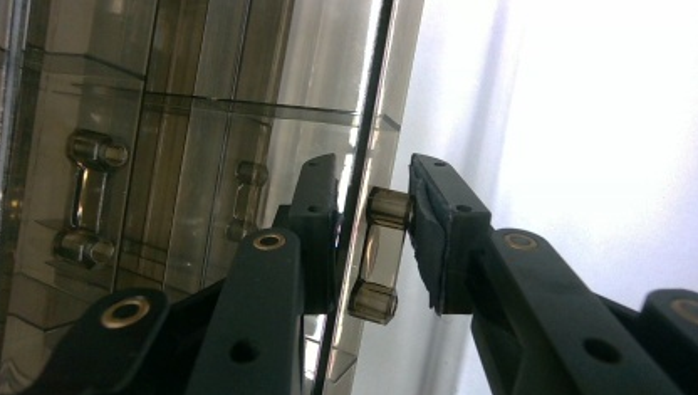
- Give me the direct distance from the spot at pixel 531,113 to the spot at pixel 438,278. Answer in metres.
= 0.093
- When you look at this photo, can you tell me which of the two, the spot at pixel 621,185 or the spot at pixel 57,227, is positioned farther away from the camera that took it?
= spot at pixel 621,185
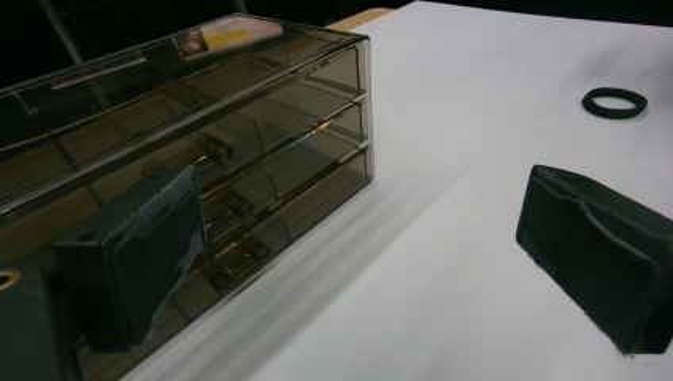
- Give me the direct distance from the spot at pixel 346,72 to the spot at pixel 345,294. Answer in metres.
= 0.124
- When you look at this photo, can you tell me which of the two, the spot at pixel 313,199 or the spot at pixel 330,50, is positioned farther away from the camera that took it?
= spot at pixel 313,199
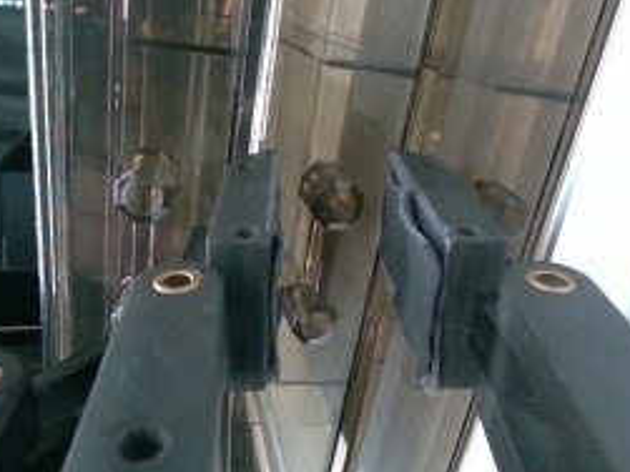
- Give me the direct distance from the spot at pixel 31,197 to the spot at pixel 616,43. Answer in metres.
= 1.346
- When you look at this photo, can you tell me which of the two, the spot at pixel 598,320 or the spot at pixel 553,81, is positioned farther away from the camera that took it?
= spot at pixel 553,81
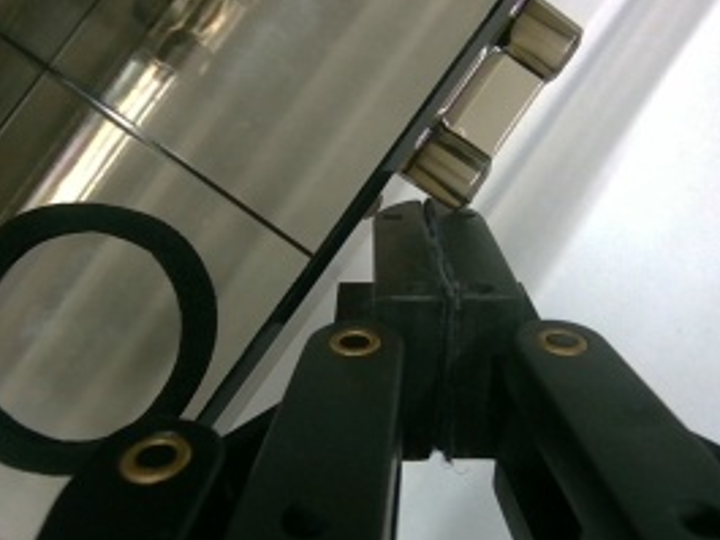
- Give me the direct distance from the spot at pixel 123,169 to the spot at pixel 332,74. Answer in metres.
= 0.056
